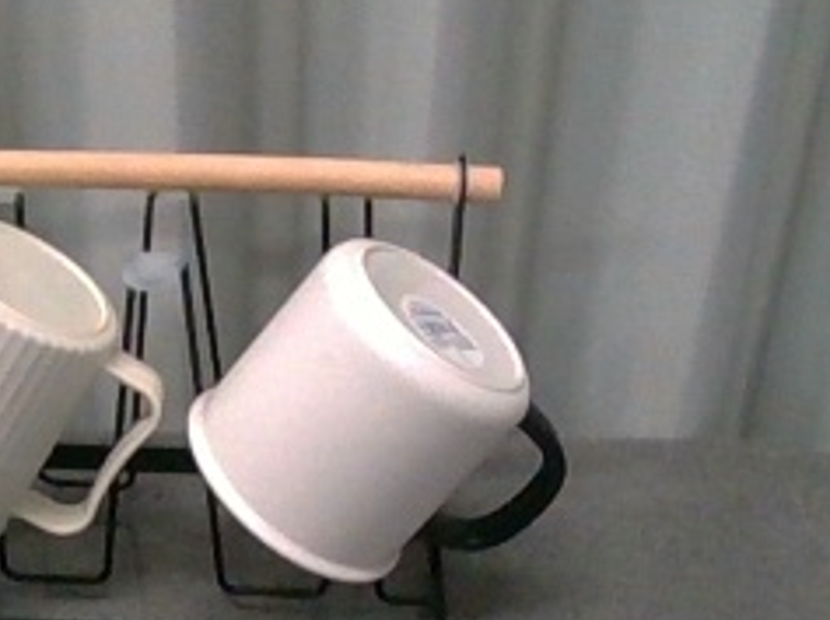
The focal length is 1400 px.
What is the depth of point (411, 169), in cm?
50.1
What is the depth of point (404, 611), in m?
0.561
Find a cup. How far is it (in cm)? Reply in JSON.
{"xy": [383, 383], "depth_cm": 44.7}
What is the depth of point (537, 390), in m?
0.725
